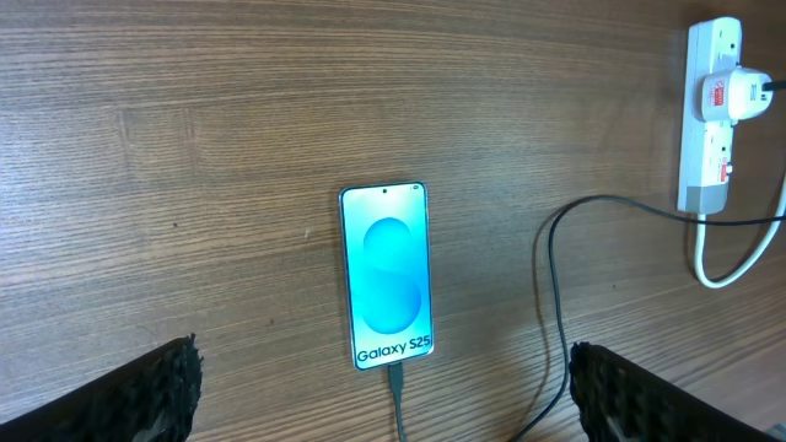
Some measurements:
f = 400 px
Treating the picture as a map oriented with north at the top, which is further south: the phone or the white power strip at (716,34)?
Answer: the phone
If a laser pointer's dot moved from the white power strip to the phone on a screen displaying this picture, would it travel left or right?
Answer: left
If this camera image were flipped horizontally twice, which side of the white power strip would the phone be on: right or left?
Answer: left
